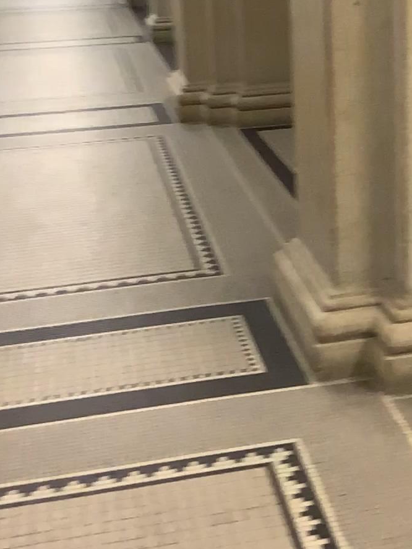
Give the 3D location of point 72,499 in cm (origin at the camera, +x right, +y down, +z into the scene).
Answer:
(-35, 58, 269)

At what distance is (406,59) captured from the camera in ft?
9.14

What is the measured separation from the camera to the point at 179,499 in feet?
8.68

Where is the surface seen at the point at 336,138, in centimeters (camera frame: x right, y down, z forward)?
(40, -42, 298)

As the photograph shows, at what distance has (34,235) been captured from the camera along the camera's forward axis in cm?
467

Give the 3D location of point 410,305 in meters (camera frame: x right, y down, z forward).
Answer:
(0.63, 0.10, 3.04)

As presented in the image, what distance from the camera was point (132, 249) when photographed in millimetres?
4425

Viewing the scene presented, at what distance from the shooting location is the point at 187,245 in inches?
175

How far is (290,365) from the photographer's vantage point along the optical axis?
332cm

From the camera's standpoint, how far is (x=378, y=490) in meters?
2.60

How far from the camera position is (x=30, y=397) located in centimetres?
323

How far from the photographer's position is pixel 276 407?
120 inches
